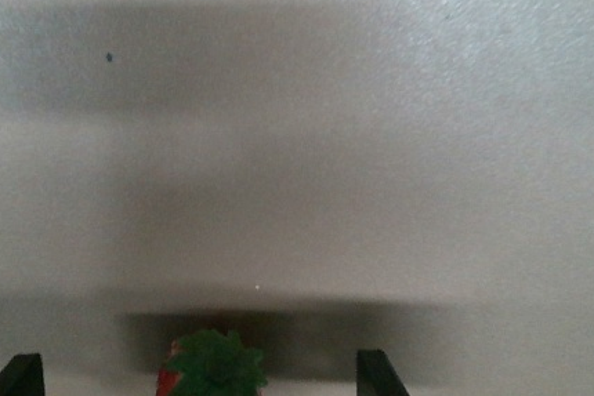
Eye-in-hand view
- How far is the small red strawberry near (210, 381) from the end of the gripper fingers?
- Close to 1.9 cm.
